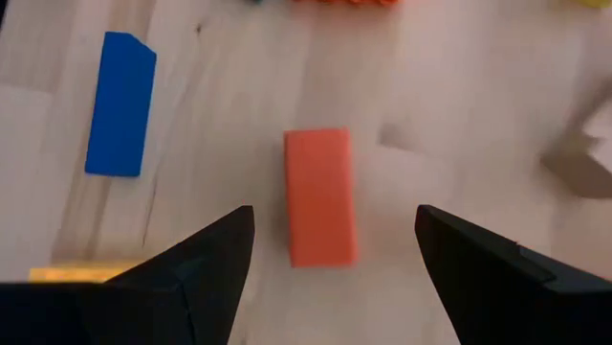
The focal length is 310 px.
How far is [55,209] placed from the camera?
0.177 meters

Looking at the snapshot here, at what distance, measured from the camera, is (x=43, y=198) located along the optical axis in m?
0.178

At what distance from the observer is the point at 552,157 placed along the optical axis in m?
0.155

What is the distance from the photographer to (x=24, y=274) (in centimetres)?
17.6

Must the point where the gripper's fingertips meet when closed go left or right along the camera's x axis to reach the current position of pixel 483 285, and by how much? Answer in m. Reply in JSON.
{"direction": "right", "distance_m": 0.032}

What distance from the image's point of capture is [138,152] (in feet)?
0.560

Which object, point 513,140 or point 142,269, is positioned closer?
point 142,269

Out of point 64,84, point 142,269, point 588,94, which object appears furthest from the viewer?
point 64,84

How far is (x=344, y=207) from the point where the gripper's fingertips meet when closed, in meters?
0.028

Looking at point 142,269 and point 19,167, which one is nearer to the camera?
point 142,269

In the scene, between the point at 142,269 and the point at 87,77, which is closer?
the point at 142,269

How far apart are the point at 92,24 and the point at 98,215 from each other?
113 mm

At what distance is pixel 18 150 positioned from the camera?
0.181 m

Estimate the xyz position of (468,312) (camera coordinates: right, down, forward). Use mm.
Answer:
(42, 36, 80)

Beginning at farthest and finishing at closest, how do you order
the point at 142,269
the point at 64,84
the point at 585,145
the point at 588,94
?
the point at 64,84
the point at 588,94
the point at 585,145
the point at 142,269

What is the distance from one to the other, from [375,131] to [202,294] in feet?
0.415

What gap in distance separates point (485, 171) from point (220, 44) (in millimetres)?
160

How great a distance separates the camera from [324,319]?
0.531 feet

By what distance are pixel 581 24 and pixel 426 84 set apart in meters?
0.087

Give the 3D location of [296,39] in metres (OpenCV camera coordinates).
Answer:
(-0.005, -0.074, 0.173)

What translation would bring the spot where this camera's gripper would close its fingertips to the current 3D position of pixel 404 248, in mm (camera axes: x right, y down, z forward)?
(40, 22, 53)

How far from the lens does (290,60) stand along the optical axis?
17.3 cm

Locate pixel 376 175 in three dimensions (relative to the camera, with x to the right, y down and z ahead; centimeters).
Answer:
(3.7, 0.2, 16.5)

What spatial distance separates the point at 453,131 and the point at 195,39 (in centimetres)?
15.2

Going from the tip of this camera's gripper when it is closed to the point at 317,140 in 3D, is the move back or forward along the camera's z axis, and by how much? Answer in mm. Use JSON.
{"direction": "forward", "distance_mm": 30}

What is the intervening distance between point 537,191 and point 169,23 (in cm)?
22.2

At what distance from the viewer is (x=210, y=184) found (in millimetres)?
171
